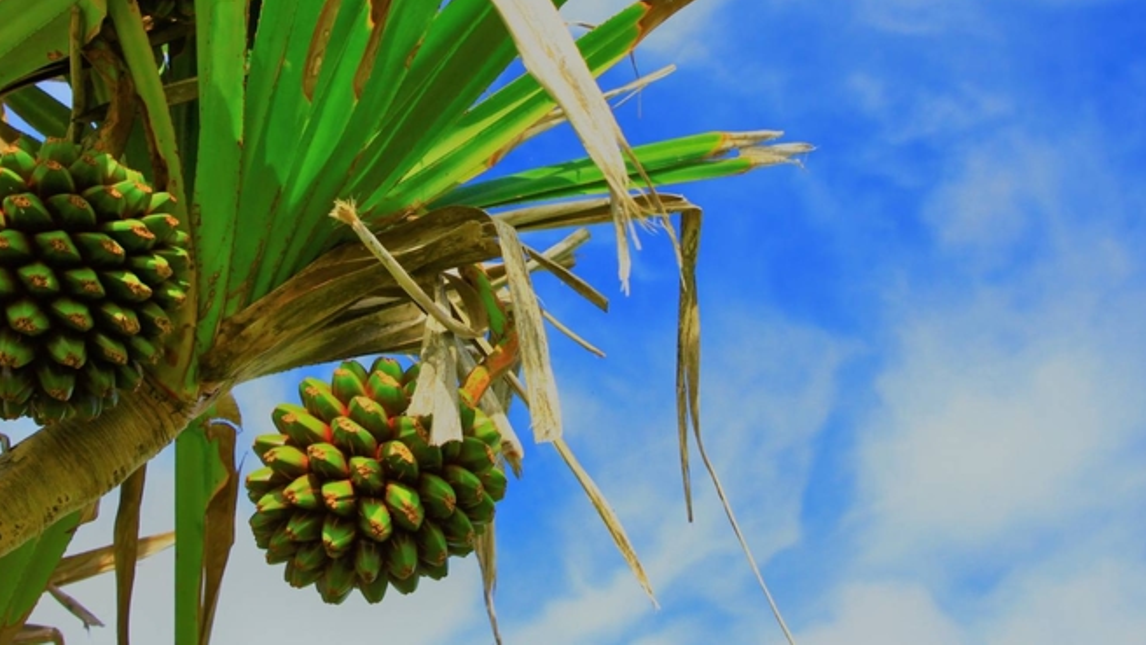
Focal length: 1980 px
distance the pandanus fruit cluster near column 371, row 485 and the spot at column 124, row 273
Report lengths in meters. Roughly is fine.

0.2 meters

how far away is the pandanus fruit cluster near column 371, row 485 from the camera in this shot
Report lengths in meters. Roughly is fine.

1.3 meters

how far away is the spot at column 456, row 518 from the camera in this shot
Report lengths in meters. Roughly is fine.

1.3 meters

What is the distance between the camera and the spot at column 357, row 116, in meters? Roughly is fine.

1.4 meters

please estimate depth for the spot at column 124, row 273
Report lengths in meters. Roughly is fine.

1.3 meters

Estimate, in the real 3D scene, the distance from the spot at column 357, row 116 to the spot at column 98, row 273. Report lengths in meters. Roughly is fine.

0.2 meters

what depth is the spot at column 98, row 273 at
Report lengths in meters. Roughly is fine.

1.3 meters

